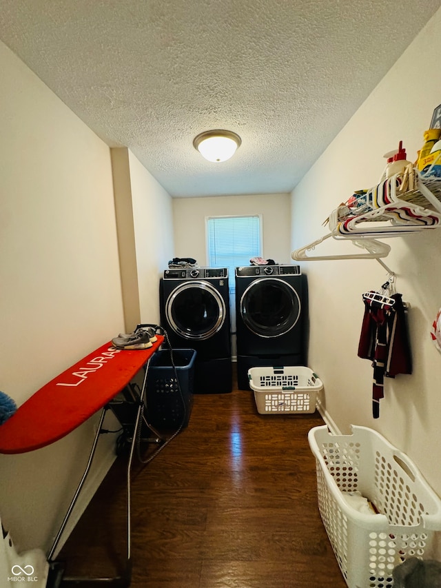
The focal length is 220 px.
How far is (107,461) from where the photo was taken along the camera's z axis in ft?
5.24

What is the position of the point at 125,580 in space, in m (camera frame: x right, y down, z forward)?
(-0.42, 1.26, 0.99)

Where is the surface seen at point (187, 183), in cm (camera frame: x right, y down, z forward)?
(-38, -129, 262)

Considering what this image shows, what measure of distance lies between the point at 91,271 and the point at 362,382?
6.27 feet

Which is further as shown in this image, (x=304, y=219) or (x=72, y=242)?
(x=304, y=219)

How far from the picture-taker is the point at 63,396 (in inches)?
38.0

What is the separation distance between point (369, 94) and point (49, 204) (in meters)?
1.86

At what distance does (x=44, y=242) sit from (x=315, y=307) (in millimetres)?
2176

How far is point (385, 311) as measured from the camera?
109 cm

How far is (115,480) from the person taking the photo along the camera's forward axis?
151 cm

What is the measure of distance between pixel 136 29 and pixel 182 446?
2.41 meters

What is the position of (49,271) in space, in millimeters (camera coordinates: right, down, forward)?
(-881, -113, 1156)

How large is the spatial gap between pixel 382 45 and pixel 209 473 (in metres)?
2.49

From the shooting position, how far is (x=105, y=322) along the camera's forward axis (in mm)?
1646

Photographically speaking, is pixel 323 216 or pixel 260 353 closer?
pixel 323 216

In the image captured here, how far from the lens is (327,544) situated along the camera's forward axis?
3.67ft

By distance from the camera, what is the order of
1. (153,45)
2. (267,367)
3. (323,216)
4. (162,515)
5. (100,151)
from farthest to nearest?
(267,367)
(323,216)
(100,151)
(162,515)
(153,45)

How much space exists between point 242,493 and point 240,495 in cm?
2

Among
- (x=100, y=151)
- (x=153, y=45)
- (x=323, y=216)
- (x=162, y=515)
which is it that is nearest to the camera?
(x=153, y=45)

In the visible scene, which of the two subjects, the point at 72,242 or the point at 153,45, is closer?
the point at 153,45

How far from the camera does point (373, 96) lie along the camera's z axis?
1.24 meters

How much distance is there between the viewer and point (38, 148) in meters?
1.12

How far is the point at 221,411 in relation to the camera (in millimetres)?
2197
